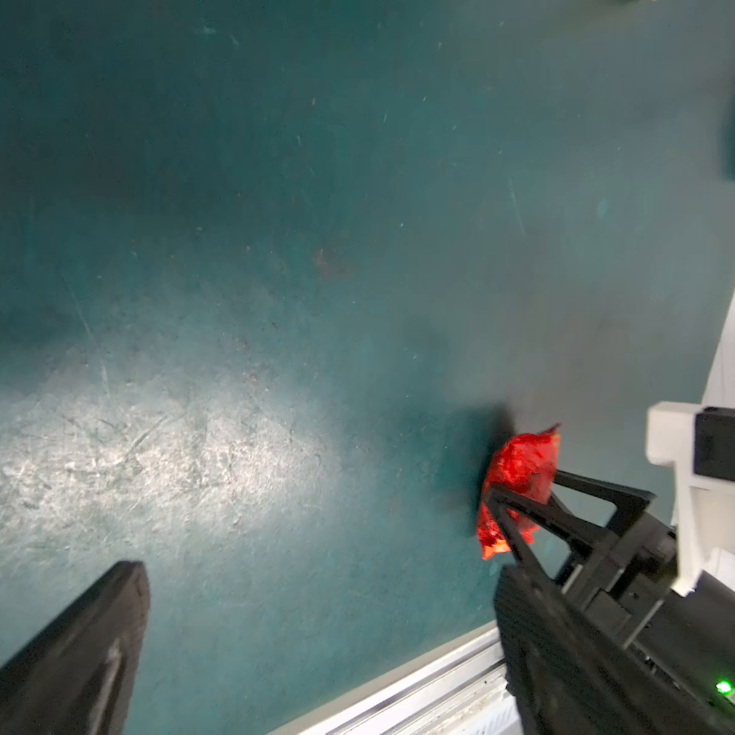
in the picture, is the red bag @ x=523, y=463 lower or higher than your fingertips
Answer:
higher
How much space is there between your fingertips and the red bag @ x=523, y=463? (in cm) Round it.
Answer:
24
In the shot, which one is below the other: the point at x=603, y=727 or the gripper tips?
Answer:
the point at x=603, y=727
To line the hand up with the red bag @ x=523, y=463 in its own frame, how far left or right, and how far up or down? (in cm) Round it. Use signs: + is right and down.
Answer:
[14, 11]
